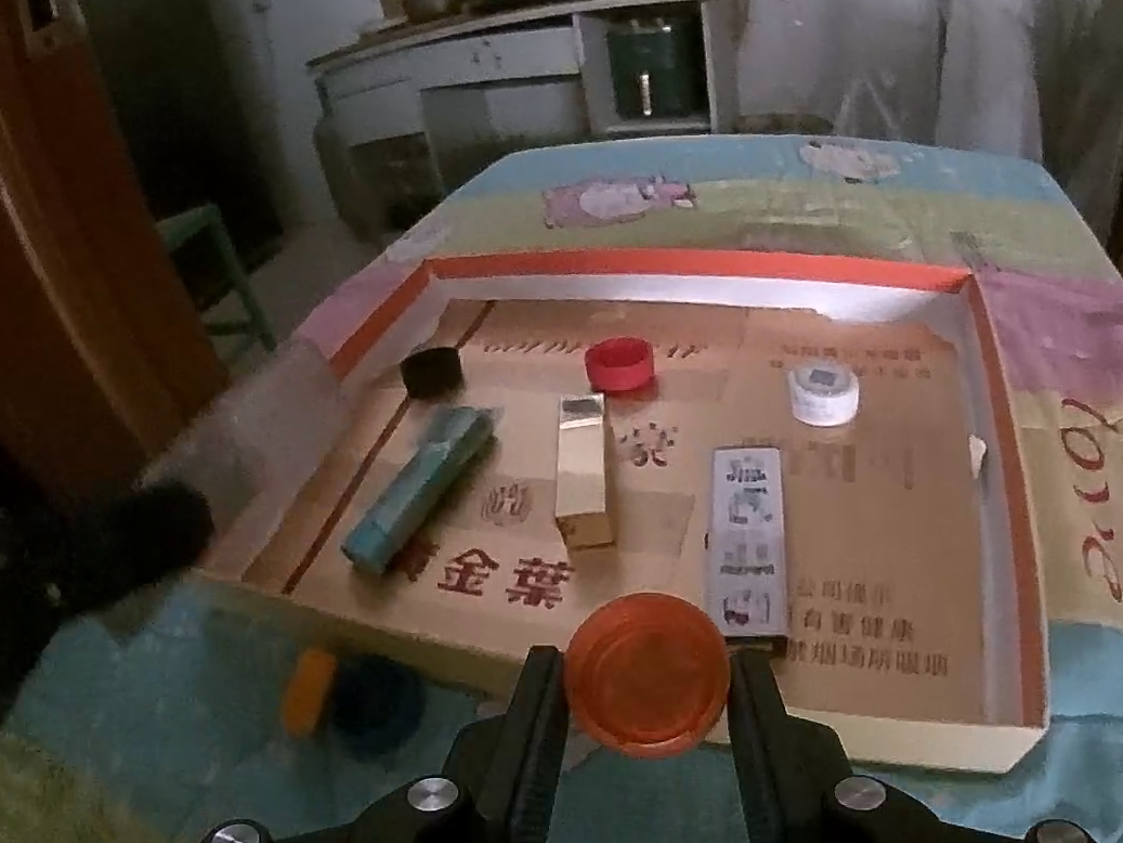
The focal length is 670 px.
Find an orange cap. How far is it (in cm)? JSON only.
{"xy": [643, 668], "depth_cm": 11.7}
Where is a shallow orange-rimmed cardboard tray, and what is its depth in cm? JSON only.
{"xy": [914, 648], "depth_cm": 18.9}
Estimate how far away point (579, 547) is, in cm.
23.2
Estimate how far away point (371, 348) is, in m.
0.320
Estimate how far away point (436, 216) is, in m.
0.506
